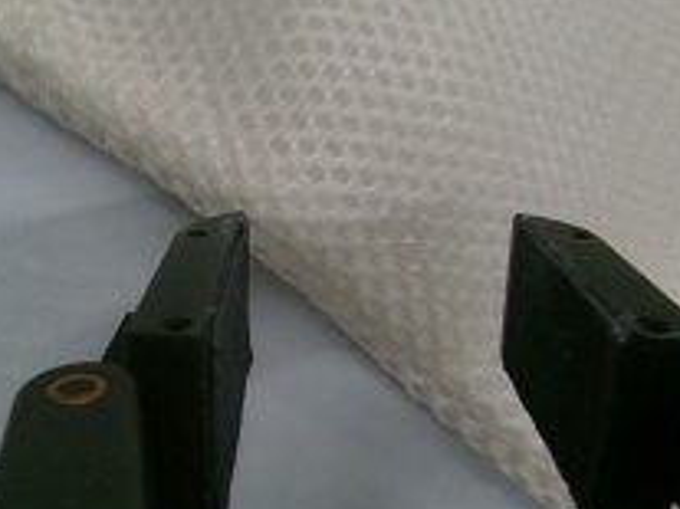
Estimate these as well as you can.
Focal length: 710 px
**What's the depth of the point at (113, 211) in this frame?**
136 mm

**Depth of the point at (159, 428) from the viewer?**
74 mm

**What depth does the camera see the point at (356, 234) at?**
140 mm

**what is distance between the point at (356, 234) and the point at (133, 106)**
50 mm

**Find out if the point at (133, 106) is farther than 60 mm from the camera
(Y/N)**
Y

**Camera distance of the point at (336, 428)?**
137 mm

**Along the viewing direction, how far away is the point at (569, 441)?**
85 mm

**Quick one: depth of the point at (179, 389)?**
74 mm

